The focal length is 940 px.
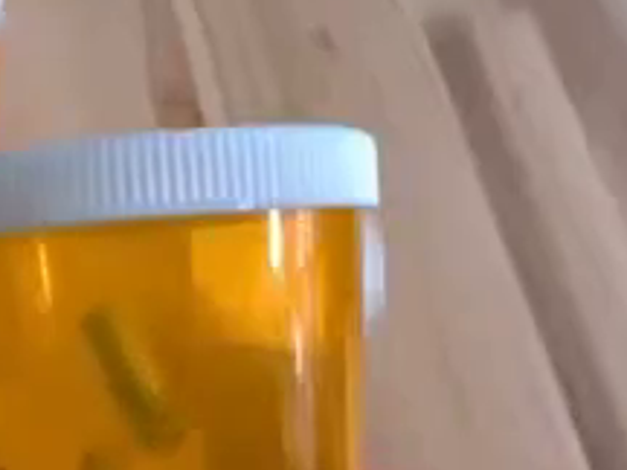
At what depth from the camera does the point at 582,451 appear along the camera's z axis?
292mm

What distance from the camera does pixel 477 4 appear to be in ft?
1.24

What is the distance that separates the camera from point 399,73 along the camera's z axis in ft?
1.15

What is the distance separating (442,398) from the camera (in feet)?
0.94

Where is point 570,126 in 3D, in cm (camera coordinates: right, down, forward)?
(8.5, -3.6, 35.9)

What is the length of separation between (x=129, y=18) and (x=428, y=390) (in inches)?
6.26

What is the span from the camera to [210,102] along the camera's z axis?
319 millimetres

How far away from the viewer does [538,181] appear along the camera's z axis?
1.118 ft

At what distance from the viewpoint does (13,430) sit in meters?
0.07

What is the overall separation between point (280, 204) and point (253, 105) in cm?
25.0

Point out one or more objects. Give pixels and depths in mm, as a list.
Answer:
- white cap (137, 172): 73 mm

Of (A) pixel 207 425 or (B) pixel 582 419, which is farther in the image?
(B) pixel 582 419

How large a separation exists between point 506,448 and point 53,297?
0.23 m

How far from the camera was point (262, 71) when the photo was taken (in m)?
0.33

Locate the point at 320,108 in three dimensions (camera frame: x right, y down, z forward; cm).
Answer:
(0.1, -4.2, 33.1)

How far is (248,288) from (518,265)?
253mm

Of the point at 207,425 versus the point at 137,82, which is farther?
the point at 137,82

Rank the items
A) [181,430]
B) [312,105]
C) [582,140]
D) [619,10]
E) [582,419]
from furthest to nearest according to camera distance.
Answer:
[619,10], [582,140], [312,105], [582,419], [181,430]
